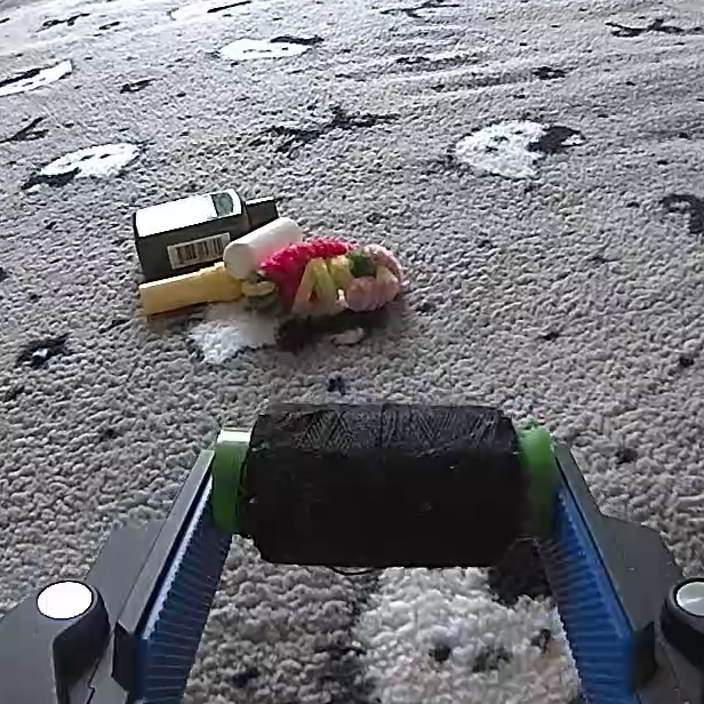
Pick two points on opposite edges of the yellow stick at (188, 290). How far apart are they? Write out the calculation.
Physical size ≈ 5.4 cm
Edge pixels: (139, 301), (240, 280)
Size in pixels = √((240 - 139)² + (301 - 280)²) = 103 px
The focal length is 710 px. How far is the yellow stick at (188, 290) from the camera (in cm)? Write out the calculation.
Depth = focal length · physical size / size in pixels = 710 · 5.4 / 103 = 37.2 cm
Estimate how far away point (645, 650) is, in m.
0.064
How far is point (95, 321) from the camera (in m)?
0.351
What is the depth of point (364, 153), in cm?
47.7
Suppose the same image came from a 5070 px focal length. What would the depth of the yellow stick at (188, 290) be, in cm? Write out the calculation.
Depth = focal length · physical size / size in pixels = 5070 · 5.4 / 103 = 265.8 cm
